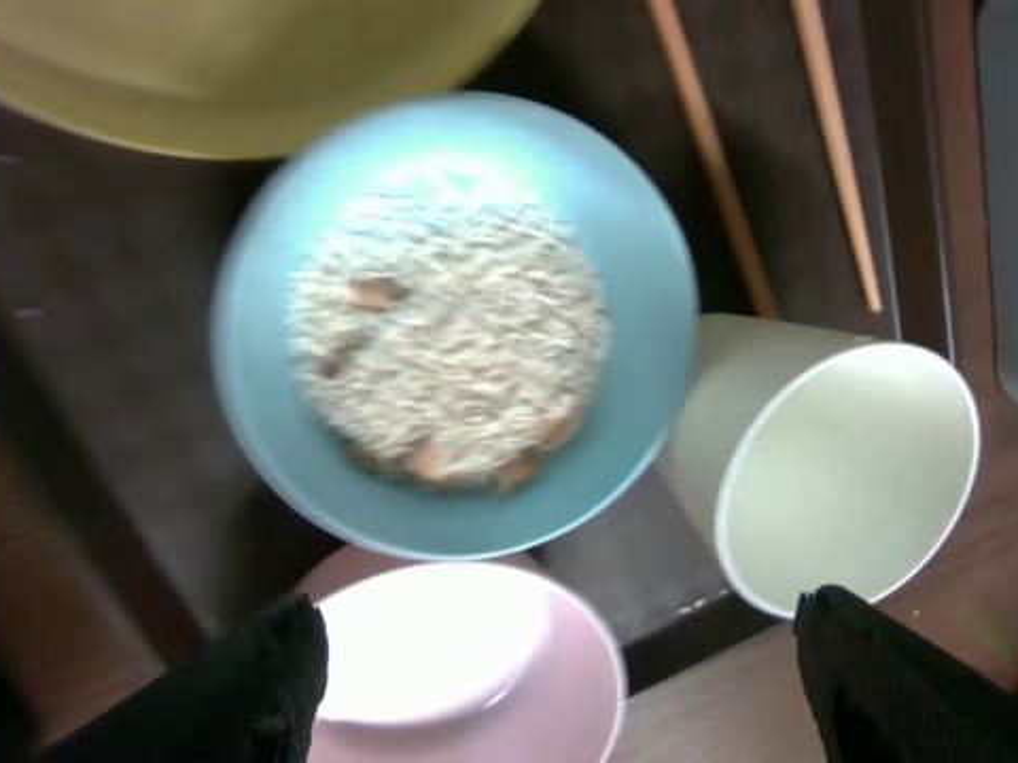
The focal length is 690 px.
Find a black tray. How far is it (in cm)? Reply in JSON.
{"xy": [51, 232], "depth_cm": 17.9}
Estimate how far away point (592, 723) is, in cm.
22.1
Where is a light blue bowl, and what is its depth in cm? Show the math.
Position in the image: (499, 130)
Edge pixels: (213, 326), (694, 326)
Size in pixels = 694 - 213 = 481 px
Real size ≈ 11.9 cm
Distance from the camera = focal length × real size / size in pixels = 690 × 11.9 / 481 = 17.1 cm
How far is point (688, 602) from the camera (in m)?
0.276
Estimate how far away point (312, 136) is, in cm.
18.3
